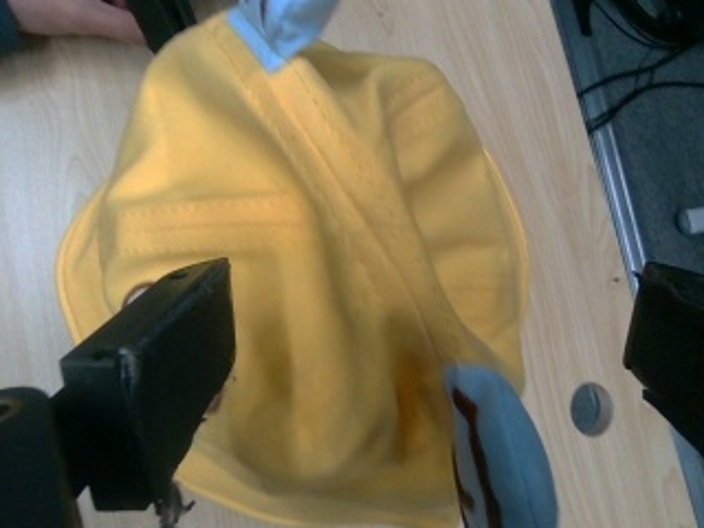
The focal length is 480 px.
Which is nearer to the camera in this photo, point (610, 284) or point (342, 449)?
point (342, 449)

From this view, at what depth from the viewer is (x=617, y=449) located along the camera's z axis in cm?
44.1

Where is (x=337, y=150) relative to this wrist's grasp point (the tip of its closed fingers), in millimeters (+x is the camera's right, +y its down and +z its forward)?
(-19, -33, 2)

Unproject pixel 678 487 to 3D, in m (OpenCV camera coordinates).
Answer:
(0.325, 0.222, 0.452)

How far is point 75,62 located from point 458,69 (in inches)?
12.86

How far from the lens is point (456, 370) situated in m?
0.100

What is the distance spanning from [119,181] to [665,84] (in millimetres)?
1681

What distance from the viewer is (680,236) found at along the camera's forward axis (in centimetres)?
130.2

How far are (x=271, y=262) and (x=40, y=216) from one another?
0.299 metres

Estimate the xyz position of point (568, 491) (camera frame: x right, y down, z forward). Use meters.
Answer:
(0.197, 0.208, 0.422)

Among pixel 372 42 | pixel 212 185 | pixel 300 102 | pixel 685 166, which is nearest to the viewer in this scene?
pixel 300 102

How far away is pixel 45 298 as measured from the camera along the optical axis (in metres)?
0.347

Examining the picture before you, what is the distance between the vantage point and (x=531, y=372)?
0.431m

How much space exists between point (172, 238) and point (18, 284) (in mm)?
280

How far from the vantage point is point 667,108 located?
1.367 meters

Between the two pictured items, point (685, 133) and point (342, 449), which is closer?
point (342, 449)

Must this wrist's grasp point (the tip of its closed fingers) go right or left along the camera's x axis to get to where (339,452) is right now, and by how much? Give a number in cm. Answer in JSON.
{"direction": "left", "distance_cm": 1.9}

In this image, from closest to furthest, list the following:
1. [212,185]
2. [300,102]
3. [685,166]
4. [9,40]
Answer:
[300,102], [212,185], [9,40], [685,166]

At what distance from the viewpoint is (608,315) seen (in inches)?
18.18

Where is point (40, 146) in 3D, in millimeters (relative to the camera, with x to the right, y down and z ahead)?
(-226, -86, 360)

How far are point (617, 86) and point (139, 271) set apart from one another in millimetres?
1542

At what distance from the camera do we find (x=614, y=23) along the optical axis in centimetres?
136.3

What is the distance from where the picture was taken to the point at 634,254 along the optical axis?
49.29 inches

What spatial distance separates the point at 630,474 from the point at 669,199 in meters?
1.154

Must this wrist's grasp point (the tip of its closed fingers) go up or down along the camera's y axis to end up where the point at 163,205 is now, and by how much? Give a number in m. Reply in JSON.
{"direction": "up", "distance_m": 0.023}

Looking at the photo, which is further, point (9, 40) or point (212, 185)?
point (9, 40)

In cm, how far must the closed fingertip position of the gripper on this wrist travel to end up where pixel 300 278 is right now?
3.5
